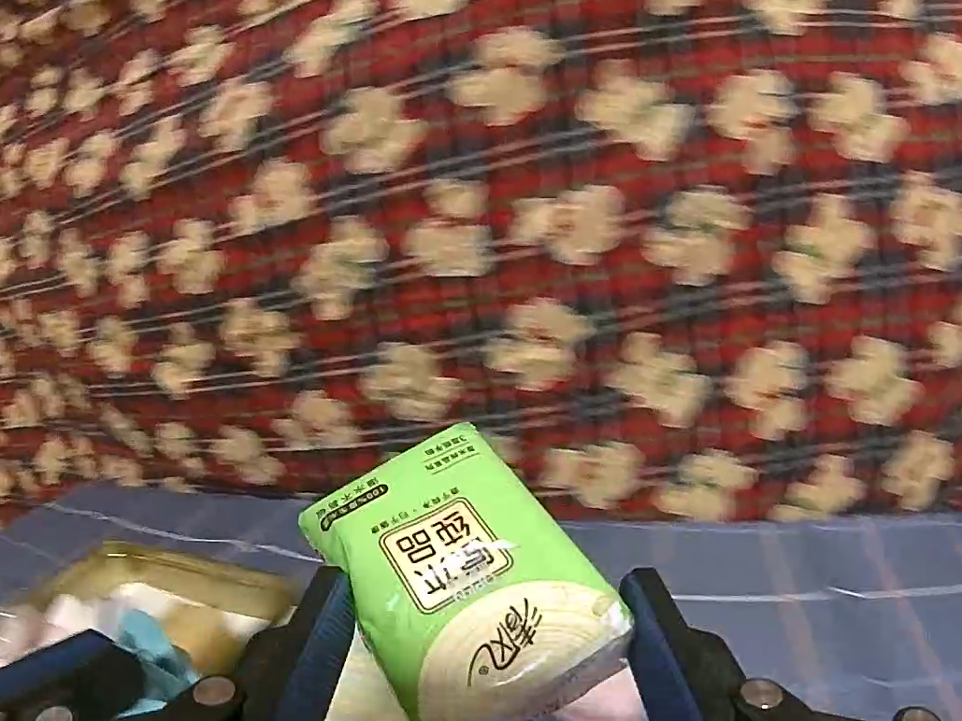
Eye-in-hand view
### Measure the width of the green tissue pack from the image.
4.7 centimeters

